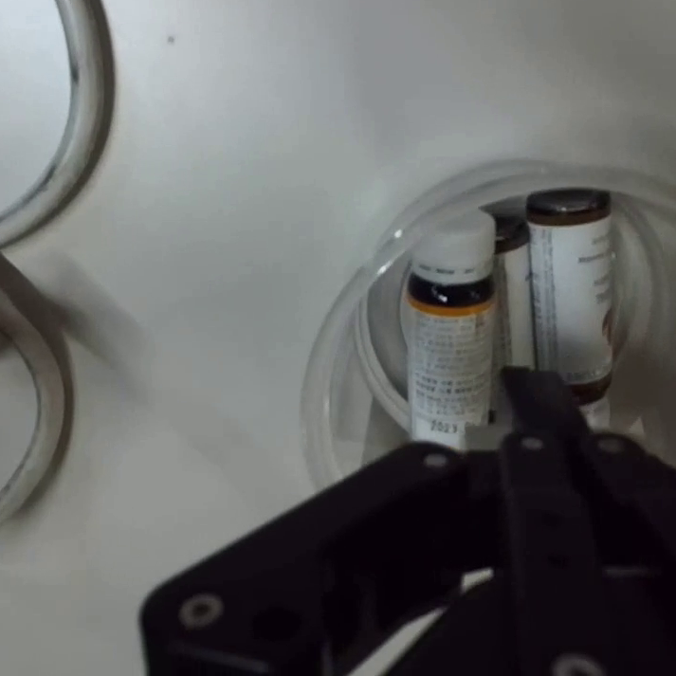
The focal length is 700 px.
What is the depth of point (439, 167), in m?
0.208
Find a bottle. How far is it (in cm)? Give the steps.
Pixel: (452, 363)
Edges: (403, 330), (494, 330)
Apparent span = 494 − 403 = 91 px
Actual span ≈ 2.5 cm
Distance = focal length × actual span / apparent span = 700 × 2.5 / 91 = 19.2 cm
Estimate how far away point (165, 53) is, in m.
0.193
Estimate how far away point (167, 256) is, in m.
0.217
